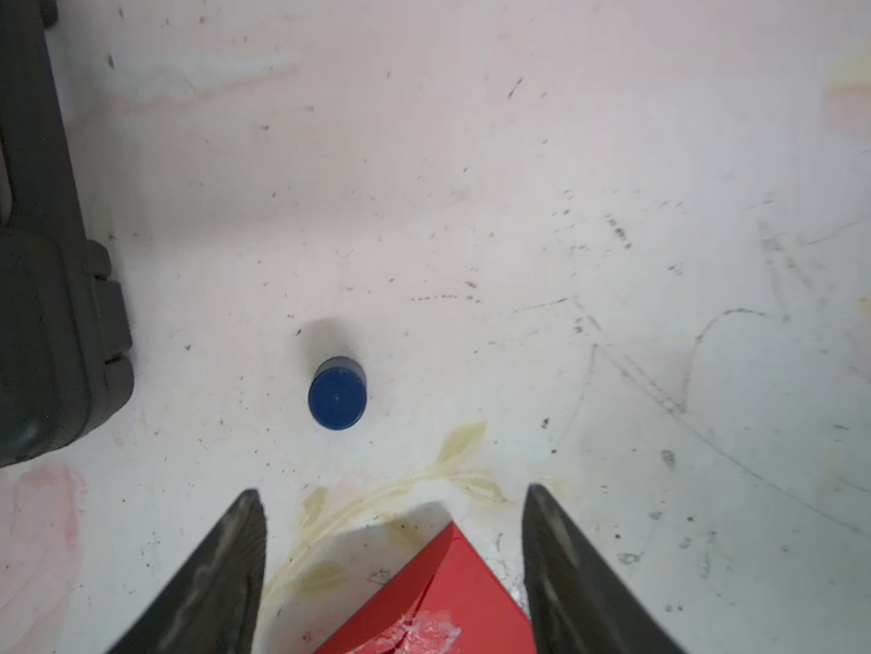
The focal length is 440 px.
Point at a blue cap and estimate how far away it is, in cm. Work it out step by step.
Pixel: (338, 393)
Edges: (308, 393), (367, 393)
Size in pixels = 367 - 308 = 59 px
True size ≈ 2.5 cm
Distance = focal length × true size / size in pixels = 440 × 2.5 / 59 = 18.6 cm
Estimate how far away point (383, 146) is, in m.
0.212
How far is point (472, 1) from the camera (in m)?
0.218
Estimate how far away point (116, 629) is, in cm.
19.6
